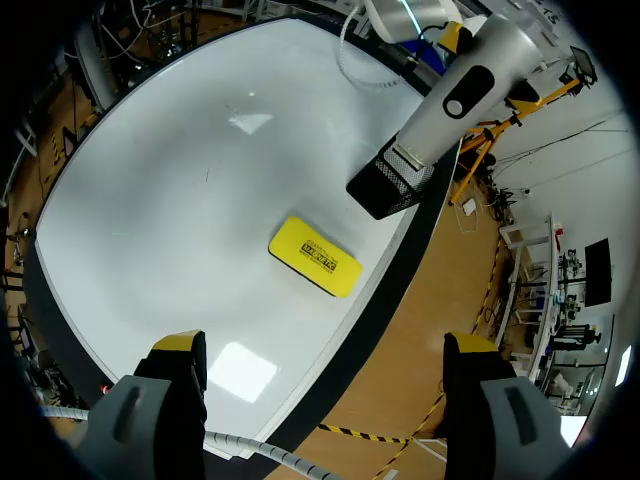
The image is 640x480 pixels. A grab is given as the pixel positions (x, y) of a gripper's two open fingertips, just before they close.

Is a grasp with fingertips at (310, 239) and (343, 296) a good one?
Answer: No

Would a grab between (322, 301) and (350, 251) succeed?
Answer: Yes

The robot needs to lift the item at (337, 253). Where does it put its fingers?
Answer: [[298, 284], [329, 236]]

